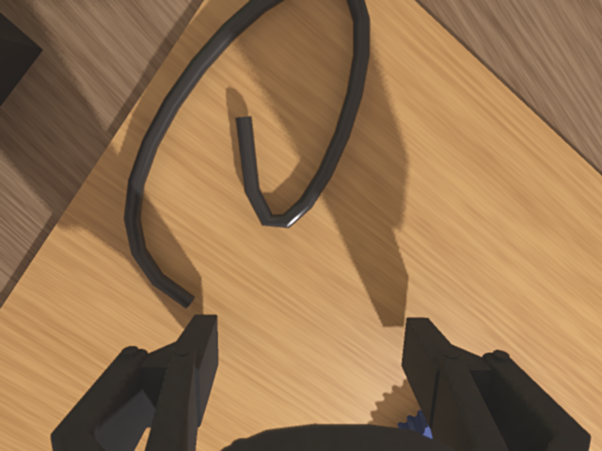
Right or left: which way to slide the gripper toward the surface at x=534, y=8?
From what I can see, right.
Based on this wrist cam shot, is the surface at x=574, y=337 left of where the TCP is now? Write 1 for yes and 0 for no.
0
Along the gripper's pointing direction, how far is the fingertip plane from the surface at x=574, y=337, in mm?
9mm.
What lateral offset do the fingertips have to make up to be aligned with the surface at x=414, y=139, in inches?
Just about 1.4in to the right.
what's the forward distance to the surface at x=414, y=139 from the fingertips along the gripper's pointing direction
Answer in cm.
It's 0.9cm.
